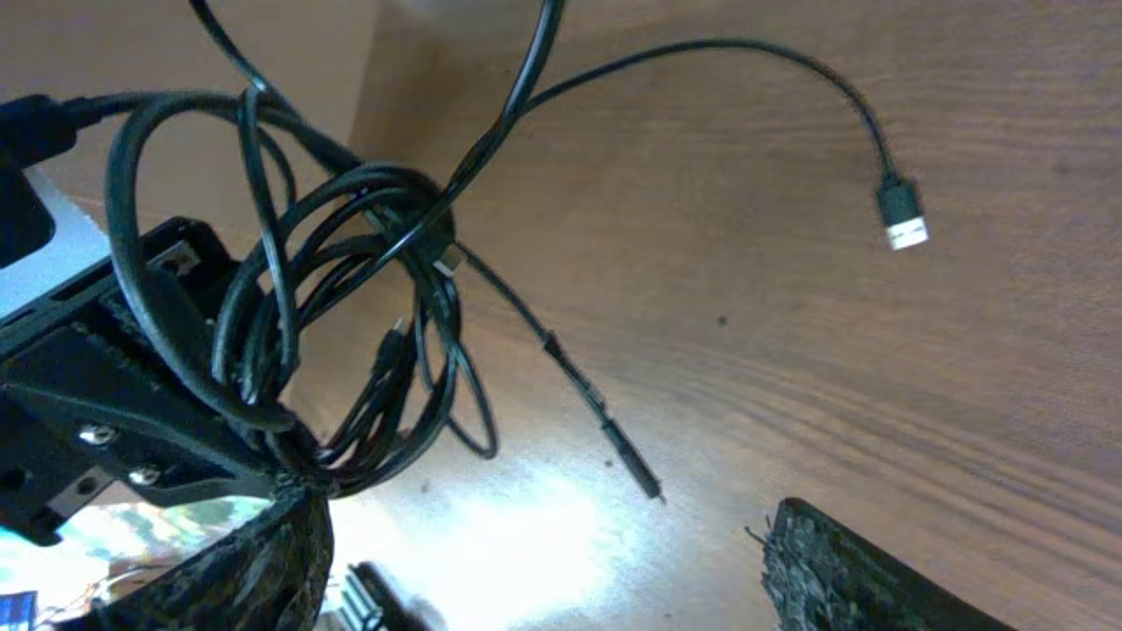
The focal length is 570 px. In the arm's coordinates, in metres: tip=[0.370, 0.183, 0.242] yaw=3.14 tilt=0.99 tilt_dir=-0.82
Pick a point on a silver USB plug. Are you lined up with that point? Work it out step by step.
Silver USB plug: pixel (903, 221)
Where the gripper would land, going straight down: (945, 475)
Gap right in the image ≈ -0.001 m
Gap up in the image ≈ 0.125 m
Image right, in the arm's axes = (cos(yaw), sin(yaw)) = (cos(3.14), sin(3.14)) = (-1.000, 0.002)
Image up, in the arm's axes = (-sin(yaw), cos(yaw)) = (-0.002, -1.000)
Move = gap right × image right + gap up × image up = -0.001 × (-1.000, 0.002) + 0.125 × (-0.002, -1.000) = (0.001, -0.125) m
Goal = tip + move = (0.370, 0.183) + (0.001, -0.125) = (0.371, 0.058) m
Distance to move = √(0.001² + (-0.125)²) = 0.125 m
Lined up (within 0.02 m)? 0.125 ≥ 0.02, so no
